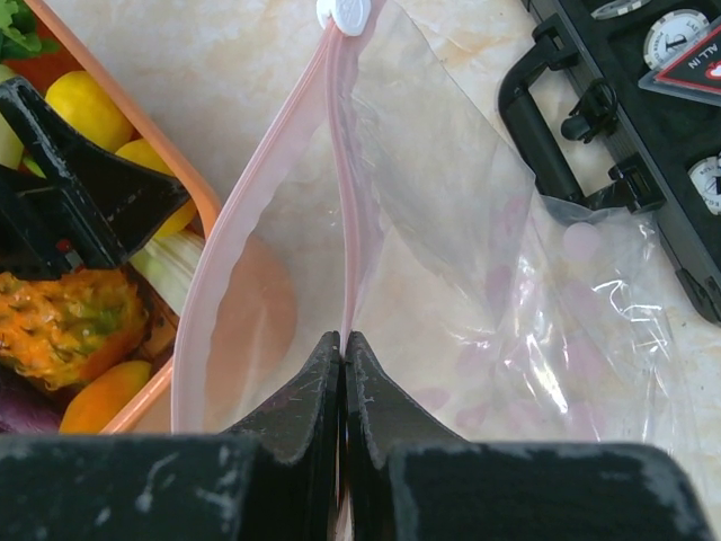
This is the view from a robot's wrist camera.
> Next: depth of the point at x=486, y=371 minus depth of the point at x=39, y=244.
~0.099 metres
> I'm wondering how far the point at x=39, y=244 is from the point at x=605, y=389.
~0.355 metres
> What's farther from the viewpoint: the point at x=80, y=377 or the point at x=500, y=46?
the point at x=500, y=46
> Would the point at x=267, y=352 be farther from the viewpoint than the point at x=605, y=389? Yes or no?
yes
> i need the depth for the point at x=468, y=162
~0.384 metres
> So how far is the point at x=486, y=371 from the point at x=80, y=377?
~0.292 metres
